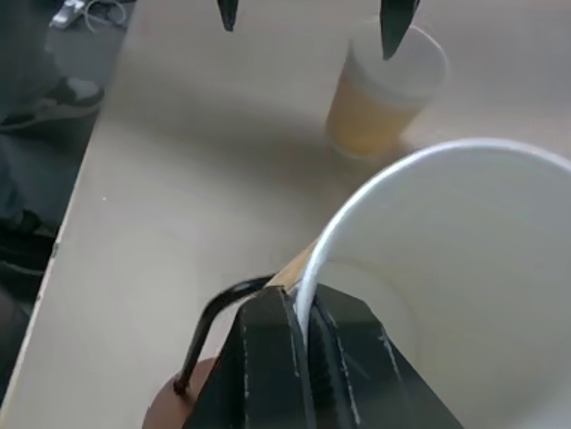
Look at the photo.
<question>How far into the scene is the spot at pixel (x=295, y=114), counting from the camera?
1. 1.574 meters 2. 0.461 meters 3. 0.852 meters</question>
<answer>2. 0.461 meters</answer>
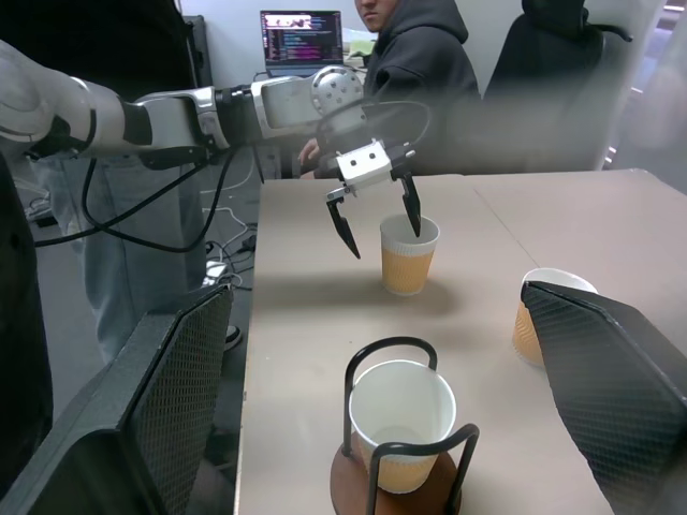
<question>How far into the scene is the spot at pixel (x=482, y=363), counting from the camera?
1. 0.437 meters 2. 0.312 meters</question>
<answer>1. 0.437 meters</answer>
